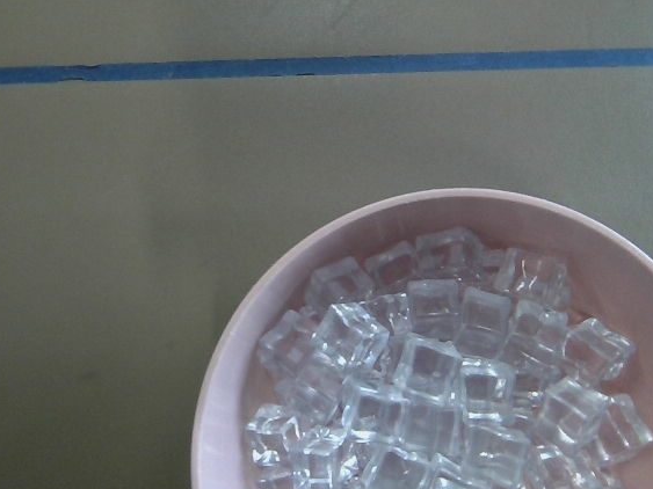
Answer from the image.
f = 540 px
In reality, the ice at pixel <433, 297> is 22 millimetres wide.
